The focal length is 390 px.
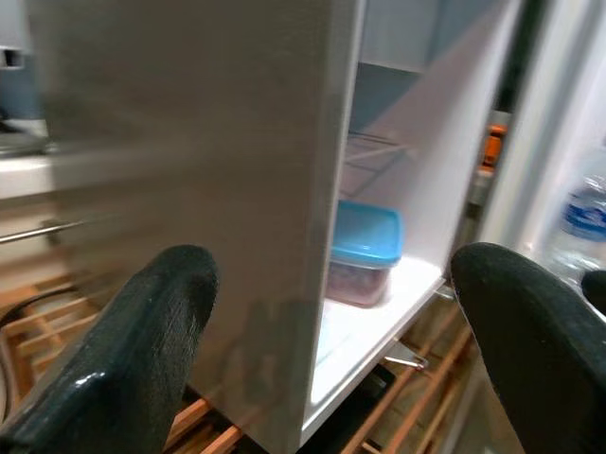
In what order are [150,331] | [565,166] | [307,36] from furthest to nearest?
[565,166], [307,36], [150,331]

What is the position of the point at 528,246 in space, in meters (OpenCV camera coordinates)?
(0.288, 0.025, 0.503)

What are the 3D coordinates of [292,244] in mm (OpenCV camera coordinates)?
(-11, 11, 252)

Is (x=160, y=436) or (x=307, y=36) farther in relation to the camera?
(x=307, y=36)

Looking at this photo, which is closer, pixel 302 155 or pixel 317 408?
pixel 302 155

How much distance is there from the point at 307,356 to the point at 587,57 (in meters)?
0.457

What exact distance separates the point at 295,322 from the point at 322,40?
0.598 ft

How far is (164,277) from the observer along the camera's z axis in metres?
0.076

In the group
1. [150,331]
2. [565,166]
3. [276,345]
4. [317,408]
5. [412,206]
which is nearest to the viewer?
[150,331]

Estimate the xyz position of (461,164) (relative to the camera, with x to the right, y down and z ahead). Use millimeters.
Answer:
(218, -91, 548)

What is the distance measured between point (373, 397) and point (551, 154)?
1.146ft

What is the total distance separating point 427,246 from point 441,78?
247mm

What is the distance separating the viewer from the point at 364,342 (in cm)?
44.7

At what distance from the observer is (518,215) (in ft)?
1.571

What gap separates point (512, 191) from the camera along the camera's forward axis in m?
0.486

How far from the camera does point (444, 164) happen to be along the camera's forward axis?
0.558m

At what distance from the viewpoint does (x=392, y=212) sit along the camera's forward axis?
58.8 centimetres

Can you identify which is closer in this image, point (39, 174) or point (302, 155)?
point (302, 155)

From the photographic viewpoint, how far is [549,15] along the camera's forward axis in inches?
17.05

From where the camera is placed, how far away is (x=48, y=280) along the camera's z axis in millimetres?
530

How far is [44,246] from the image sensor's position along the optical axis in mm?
515

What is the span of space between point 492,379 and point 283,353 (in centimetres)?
22.2

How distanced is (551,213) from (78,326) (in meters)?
0.605
